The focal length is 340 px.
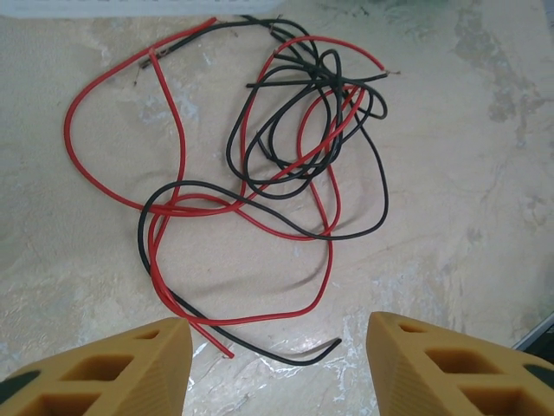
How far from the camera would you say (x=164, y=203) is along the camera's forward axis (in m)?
0.225

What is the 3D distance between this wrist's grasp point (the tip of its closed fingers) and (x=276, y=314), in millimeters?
155

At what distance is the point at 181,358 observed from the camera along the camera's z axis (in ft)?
0.283

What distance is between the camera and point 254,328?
0.777ft

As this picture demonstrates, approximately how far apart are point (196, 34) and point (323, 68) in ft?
0.345

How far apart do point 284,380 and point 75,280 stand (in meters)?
0.154

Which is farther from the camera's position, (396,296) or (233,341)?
(396,296)

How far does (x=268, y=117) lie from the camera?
0.883 ft

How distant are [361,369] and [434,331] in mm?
218

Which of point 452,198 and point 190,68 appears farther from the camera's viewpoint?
point 452,198

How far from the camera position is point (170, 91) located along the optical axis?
23.9cm

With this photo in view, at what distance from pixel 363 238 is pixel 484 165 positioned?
0.644ft

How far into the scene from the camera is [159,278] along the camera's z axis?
20.1cm

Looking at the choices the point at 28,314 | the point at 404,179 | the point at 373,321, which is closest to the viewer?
the point at 373,321

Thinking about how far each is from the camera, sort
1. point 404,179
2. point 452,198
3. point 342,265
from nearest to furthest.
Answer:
1. point 342,265
2. point 404,179
3. point 452,198

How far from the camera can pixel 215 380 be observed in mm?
220

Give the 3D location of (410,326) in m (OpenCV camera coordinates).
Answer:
(0.033, 0.029, 0.081)

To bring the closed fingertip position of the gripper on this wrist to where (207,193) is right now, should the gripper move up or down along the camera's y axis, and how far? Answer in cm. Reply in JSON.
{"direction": "up", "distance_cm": 4.3}

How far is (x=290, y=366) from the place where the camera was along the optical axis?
0.243 metres

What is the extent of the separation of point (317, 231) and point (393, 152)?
0.385 feet

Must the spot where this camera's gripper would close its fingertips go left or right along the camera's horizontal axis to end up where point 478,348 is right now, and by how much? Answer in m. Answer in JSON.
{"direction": "right", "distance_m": 0.042}

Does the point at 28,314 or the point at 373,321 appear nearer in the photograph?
the point at 373,321

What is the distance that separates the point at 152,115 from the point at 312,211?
13.9 cm

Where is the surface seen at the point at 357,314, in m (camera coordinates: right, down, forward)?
(0.069, 0.088, 0.274)

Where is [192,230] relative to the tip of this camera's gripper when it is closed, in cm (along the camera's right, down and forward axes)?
(-5.6, -1.7, 13.6)

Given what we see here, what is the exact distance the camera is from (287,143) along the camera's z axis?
273mm

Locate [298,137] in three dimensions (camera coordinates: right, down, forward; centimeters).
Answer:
(2.0, -5.6, 27.6)
